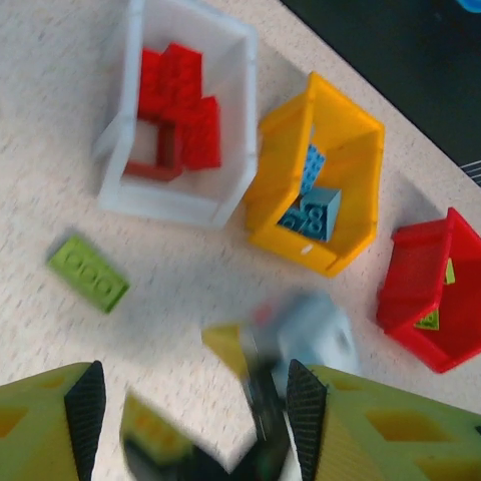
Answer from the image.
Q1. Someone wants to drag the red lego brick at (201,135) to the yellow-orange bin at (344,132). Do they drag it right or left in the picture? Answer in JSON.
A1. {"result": "right"}

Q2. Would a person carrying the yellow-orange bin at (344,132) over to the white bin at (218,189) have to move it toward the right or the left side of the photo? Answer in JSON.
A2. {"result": "left"}

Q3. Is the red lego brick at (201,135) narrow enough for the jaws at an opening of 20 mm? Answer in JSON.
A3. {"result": false}

